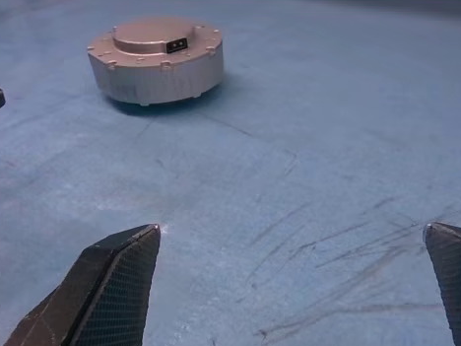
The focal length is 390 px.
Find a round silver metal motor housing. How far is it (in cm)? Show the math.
Pixel: (160, 60)
Opposite edges: (93, 72), (221, 49)
Apparent size = √((221 − 93)² + (72 − 49)²) = 130 px
Real size ≈ 9.2 cm
Distance from the camera = focal length × real size ÷ apparent size = 390 × 9.2 ÷ 130 = 27.6 cm
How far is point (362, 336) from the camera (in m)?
0.144
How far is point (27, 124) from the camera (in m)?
0.271
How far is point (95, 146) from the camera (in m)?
0.247
